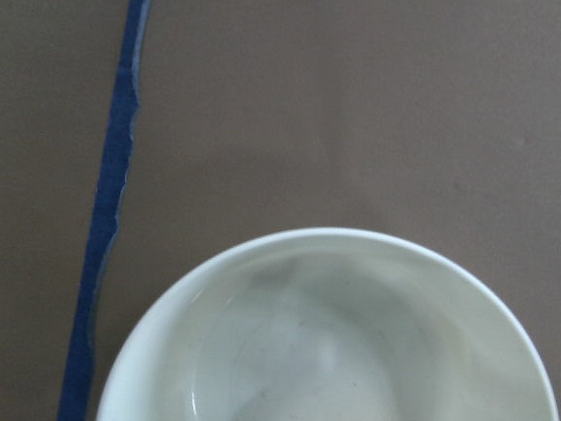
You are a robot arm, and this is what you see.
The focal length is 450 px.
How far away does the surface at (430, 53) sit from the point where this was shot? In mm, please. Around 160 millimeters
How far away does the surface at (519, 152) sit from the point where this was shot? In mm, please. Around 161 millimeters
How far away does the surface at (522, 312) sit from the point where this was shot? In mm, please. Around 163 millimeters
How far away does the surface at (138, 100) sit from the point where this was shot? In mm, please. Around 160 millimeters
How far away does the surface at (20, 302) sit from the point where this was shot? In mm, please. Around 161 millimeters
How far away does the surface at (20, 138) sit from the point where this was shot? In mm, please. Around 160 millimeters
